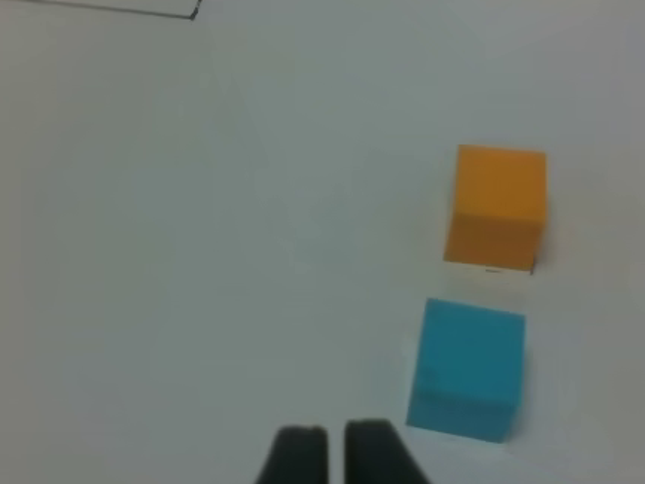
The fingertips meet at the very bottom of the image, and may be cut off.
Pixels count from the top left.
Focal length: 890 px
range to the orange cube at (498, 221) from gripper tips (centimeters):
29
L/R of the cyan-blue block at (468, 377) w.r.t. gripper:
right
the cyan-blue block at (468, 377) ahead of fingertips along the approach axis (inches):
8
